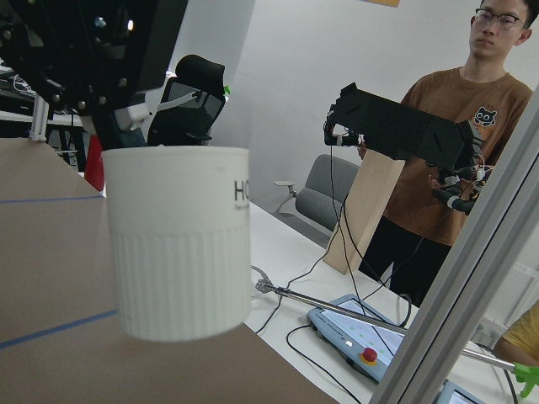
- the cup, width
1) 28 mm
2) 39 mm
3) 80 mm
4) 56 mm
- 3)
- Depth reading at the cup?
1) 130 mm
2) 80 mm
3) 209 mm
- 3)
